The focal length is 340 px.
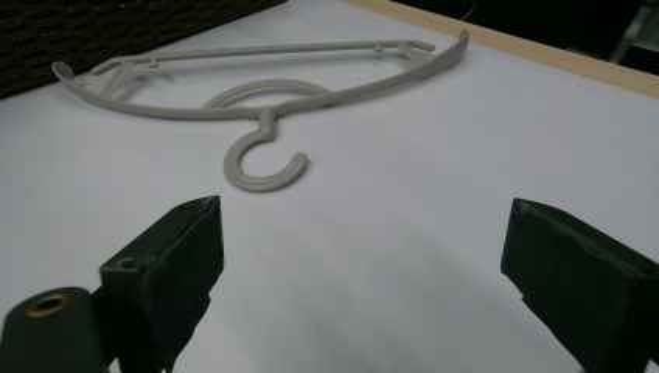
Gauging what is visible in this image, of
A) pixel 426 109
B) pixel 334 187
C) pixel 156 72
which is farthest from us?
pixel 156 72

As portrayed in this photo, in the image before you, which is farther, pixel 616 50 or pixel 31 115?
pixel 616 50

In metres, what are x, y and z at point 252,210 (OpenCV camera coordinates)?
(-0.052, 0.017, 0.231)

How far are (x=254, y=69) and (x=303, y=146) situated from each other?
14.4 cm

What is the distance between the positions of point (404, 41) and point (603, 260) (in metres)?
0.342

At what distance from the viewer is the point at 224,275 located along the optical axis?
19.9 centimetres

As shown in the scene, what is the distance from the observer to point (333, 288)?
189 mm

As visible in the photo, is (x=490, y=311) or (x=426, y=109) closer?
(x=490, y=311)

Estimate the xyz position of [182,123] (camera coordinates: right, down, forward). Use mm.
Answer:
(-132, -57, 304)

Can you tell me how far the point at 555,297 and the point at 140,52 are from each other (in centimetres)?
45.8

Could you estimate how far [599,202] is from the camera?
0.218 metres

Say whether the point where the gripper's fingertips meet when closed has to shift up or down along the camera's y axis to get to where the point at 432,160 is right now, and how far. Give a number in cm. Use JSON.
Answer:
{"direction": "up", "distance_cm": 2.6}

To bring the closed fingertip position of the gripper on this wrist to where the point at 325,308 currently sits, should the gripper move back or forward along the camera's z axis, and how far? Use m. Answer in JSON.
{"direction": "forward", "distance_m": 0.069}

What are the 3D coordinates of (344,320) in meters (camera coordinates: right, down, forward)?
(0.008, 0.071, 0.177)

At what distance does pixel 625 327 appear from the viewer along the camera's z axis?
0.062m

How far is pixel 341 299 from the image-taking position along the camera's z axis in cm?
18.5

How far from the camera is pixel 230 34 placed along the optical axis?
426 millimetres

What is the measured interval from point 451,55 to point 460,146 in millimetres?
124

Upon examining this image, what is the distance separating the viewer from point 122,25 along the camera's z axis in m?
0.369

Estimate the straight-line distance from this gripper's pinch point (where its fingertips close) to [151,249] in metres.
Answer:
0.064

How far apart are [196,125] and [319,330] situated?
0.697 ft

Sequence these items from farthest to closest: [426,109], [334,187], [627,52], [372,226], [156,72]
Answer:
[627,52]
[156,72]
[426,109]
[334,187]
[372,226]

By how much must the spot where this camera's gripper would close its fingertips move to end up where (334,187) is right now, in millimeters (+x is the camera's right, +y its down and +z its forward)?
(-5, -6, 129)

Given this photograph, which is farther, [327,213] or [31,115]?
[31,115]

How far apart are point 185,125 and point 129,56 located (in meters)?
0.144

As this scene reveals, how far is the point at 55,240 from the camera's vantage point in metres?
0.224

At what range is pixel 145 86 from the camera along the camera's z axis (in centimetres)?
35.2
